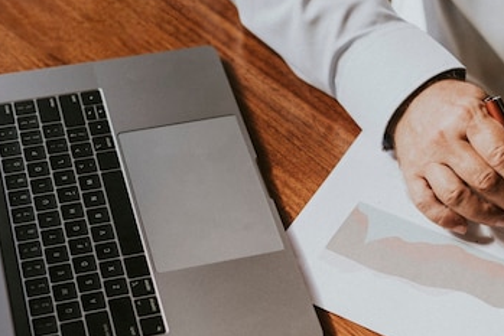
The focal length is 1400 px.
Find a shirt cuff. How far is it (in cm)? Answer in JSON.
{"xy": [387, 74], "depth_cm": 125.7}
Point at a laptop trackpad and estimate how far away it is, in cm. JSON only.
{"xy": [198, 193], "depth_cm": 119.3}
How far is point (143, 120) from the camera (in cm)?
125.0
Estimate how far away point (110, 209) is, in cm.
117.9
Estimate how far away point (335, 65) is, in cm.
127.9
